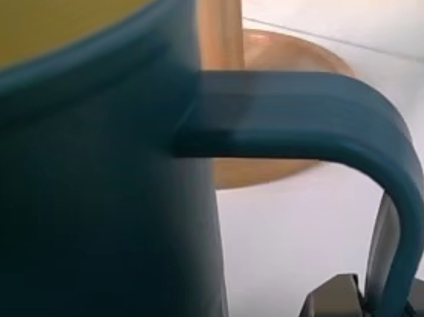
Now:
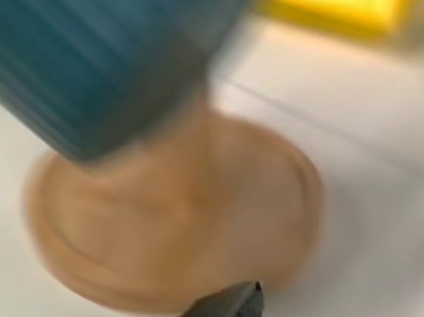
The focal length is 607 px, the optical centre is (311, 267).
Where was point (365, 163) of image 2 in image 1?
[386, 67]
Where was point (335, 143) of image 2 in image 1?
[355, 54]
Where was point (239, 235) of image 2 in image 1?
hidden
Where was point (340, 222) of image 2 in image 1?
hidden
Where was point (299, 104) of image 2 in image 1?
[312, 29]
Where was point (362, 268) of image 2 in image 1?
hidden
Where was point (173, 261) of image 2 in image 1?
hidden
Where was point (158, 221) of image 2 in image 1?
hidden
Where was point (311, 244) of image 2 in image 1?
hidden
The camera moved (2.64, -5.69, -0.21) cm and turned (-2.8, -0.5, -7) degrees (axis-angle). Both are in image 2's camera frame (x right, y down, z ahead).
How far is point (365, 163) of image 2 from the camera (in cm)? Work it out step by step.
Same point in image 1: (386, 67)
Lens distortion: small
Corrected for the turn = (386, 67) rotated by (2.8, 0.5, 7) degrees = (419, 45)
Disparity in y = 45 - 163 = -118 px
Pixels from centre = 45 - 267 = -222 px
Depth = (focal length * move down - pixels from centre * move ahead) / disparity = (607 * (-5.69) - (-222) * (-0.21)) / (-118) = (-3453.83 - 46.62) / (-118) = -3500.45 / (-118) = 29.7 cm
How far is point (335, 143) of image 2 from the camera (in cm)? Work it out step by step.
Same point in image 1: (355, 54)
Lens distortion: small
Corrected for the turn = (355, 54) rotated by (2.8, 0.5, 7) degrees = (389, 27)
Disparity in y = 27 - 143 = -116 px
Pixels from centre = 27 - 267 = -240 px
Depth = (focal length * move down - pixels from centre * move ahead) / disparity = (607 * (-5.69) - (-240) * (-0.21)) / (-116) = (-3453.83 - 50.4) / (-116) = -3504.23 / (-116) = 30.2 cm
